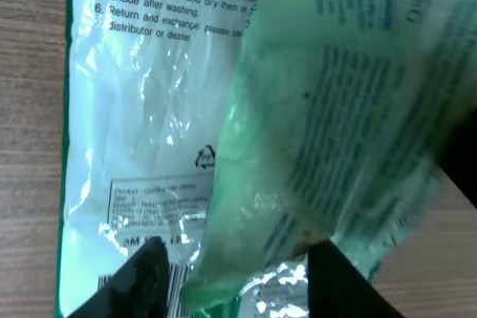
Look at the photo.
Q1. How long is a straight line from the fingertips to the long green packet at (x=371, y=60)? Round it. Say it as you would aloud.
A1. six centimetres

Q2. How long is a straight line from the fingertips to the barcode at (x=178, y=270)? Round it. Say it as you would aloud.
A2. four centimetres

